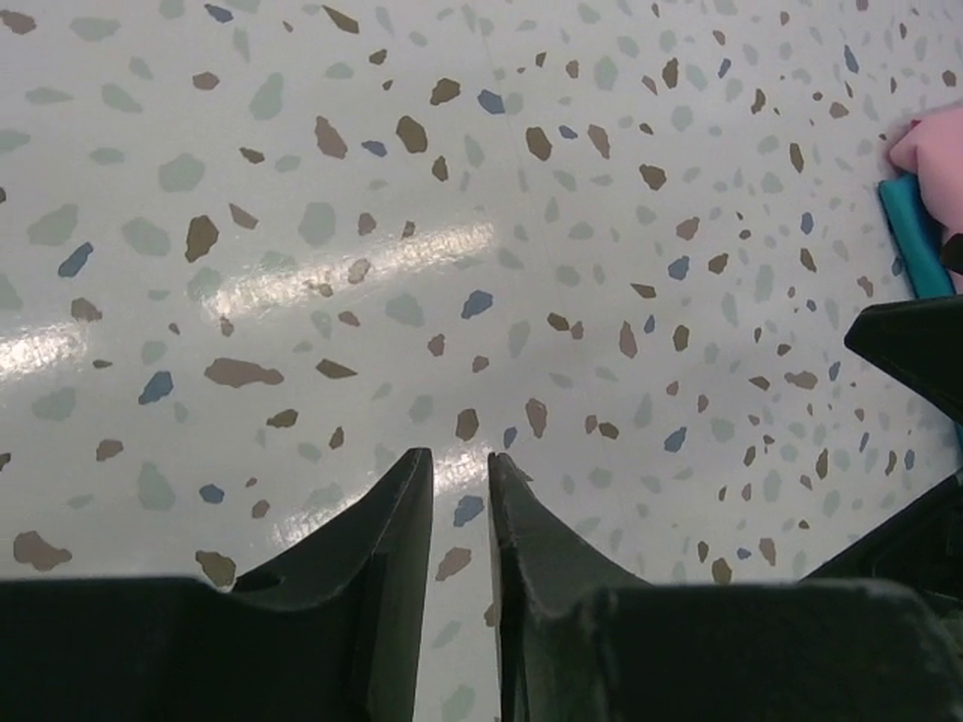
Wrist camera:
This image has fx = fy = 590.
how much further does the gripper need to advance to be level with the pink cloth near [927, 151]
Looks like 12.0in.
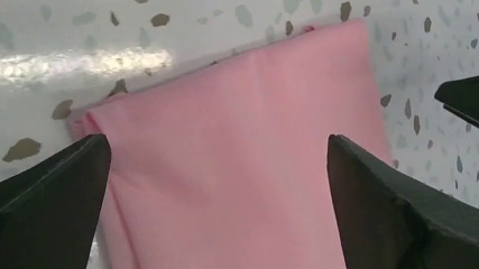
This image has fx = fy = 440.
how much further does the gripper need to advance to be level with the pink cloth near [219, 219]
Looks like 1.3in.
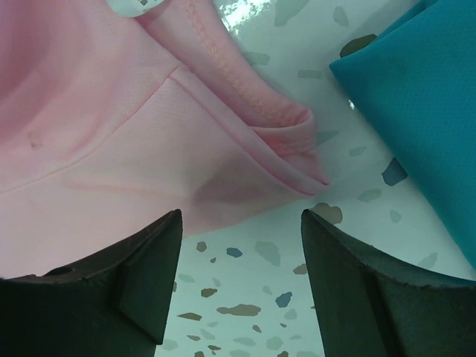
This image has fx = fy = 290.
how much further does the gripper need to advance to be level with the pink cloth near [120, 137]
Looks like 1.1in.
